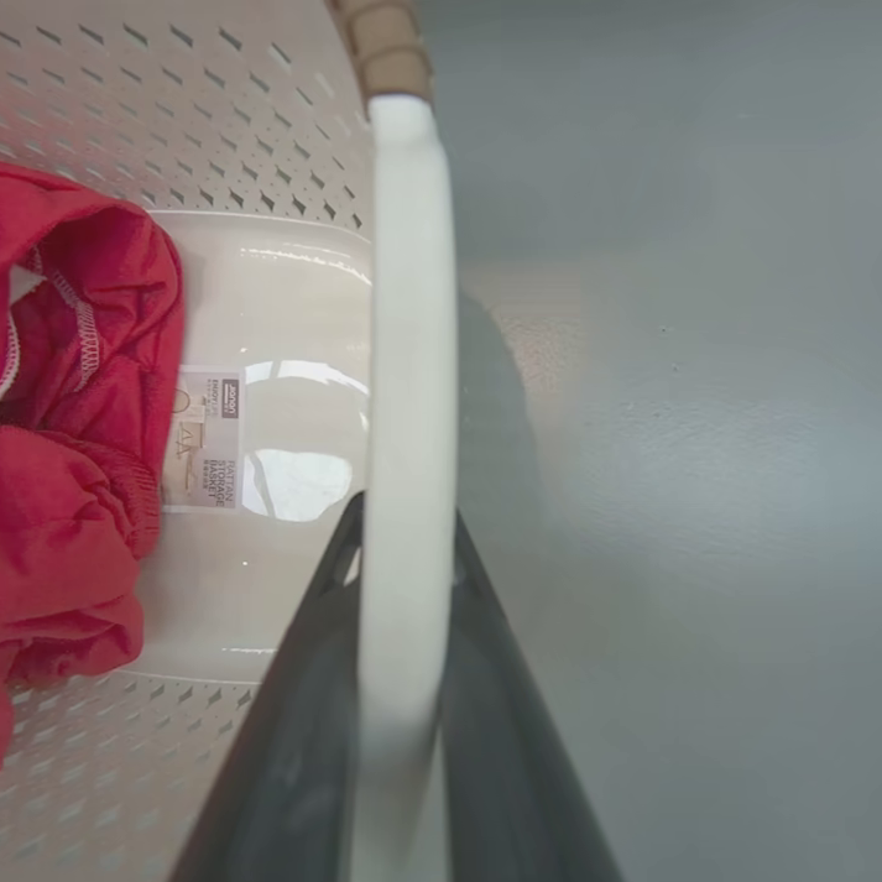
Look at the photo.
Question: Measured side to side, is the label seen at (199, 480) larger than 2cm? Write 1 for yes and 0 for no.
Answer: 1

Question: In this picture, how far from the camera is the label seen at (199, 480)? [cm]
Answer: Roughly 25.1cm from the viewpoint.

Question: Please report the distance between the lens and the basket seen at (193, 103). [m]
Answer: It's roughly 0.187m from the lens.

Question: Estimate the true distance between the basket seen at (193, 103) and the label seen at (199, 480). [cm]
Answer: It comes to 13.4cm.

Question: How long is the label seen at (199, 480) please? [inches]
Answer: I'd put the label seen at (199, 480) at 2.4in.

